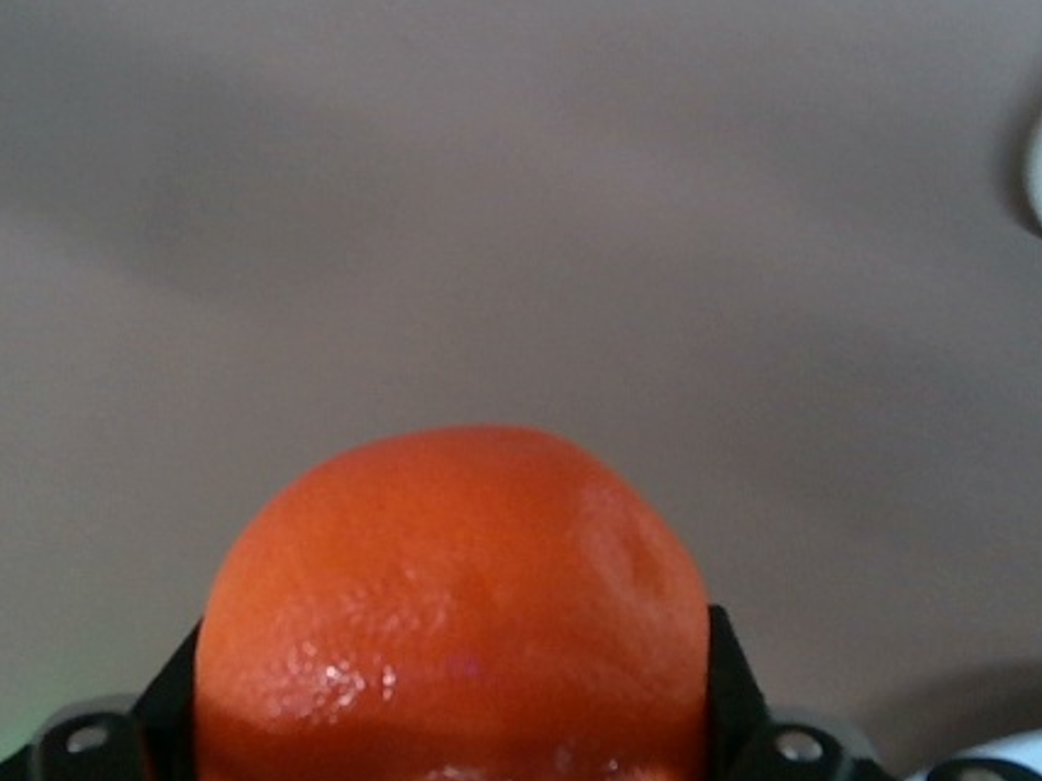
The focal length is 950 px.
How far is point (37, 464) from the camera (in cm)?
38.6
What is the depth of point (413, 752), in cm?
10.7
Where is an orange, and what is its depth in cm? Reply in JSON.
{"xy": [455, 635], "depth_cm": 10.9}
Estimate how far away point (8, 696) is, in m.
0.447
